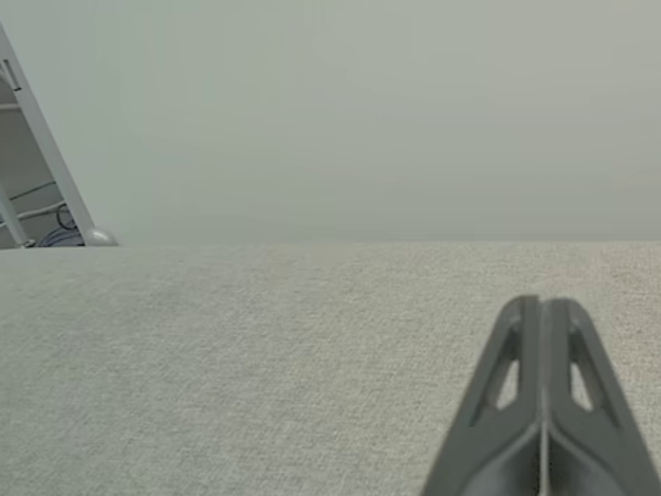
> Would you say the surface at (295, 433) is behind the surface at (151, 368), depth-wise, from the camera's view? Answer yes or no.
No
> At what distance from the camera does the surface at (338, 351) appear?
Depth: 38.7 centimeters.
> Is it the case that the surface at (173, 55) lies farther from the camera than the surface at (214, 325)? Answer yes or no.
Yes
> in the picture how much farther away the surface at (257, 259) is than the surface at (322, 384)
16.4 centimeters more distance.
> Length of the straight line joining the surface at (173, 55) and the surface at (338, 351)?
About 49.9 centimeters apart.
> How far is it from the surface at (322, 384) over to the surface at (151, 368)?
They're about 10.5 centimeters apart.
